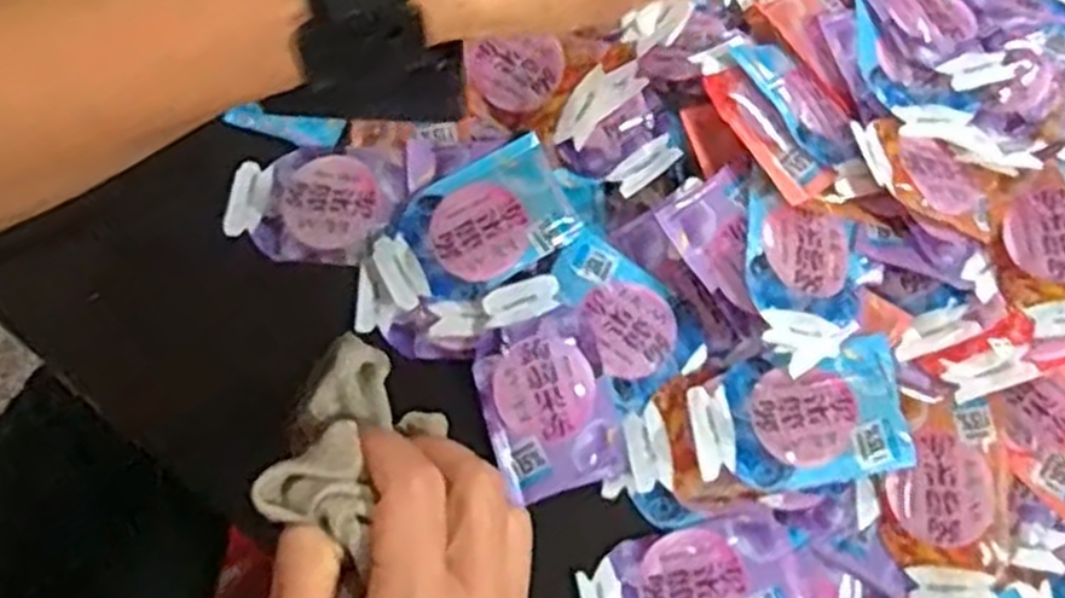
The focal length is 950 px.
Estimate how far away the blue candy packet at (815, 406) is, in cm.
35.0
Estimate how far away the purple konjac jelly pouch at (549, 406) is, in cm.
35.9
